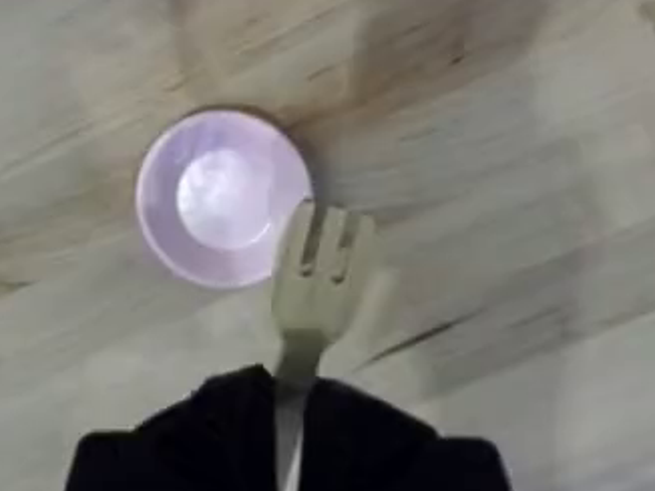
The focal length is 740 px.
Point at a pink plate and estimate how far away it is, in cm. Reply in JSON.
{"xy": [224, 182], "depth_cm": 33.2}
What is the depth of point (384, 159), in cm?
33.2
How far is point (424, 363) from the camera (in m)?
0.37
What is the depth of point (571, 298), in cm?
35.5
